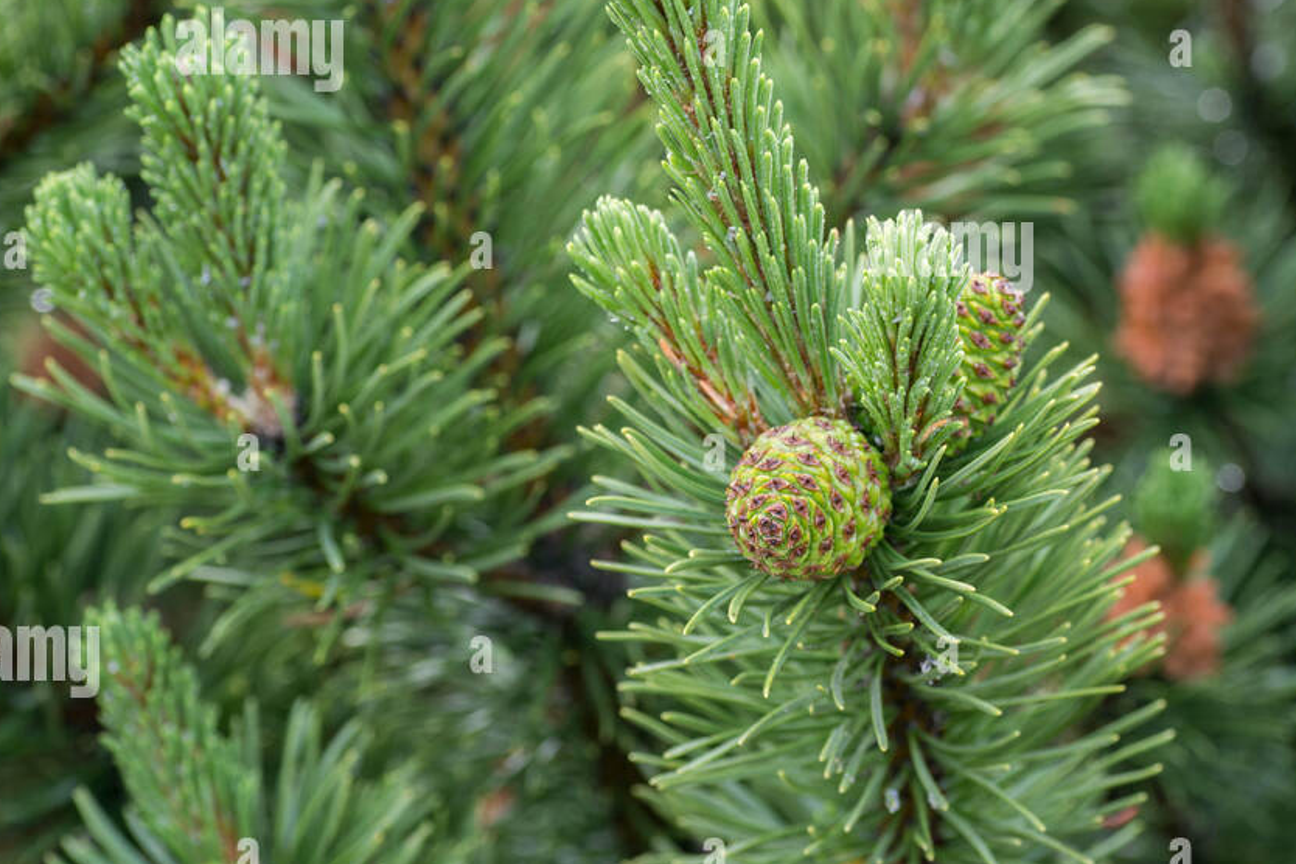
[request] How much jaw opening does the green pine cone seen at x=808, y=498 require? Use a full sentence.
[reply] A gripper closing on the green pine cone seen at x=808, y=498 needs an opening of about 23 mm.
